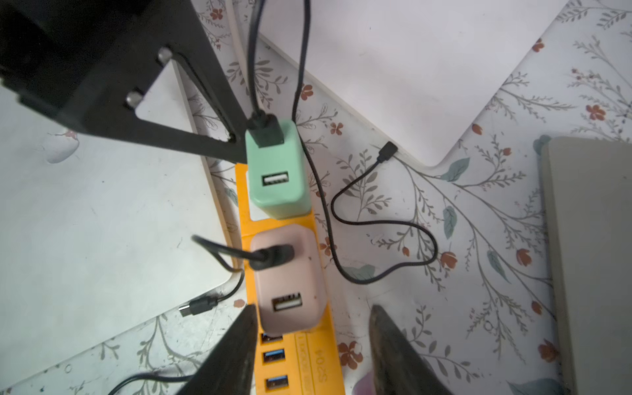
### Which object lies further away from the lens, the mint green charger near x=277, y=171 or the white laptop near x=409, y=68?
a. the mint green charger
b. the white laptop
b.

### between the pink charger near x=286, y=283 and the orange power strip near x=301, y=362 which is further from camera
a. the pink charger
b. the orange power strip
b.

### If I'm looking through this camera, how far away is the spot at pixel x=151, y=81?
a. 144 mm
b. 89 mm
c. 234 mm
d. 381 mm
b.

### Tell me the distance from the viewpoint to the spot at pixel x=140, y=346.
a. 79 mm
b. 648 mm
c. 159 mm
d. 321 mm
c.

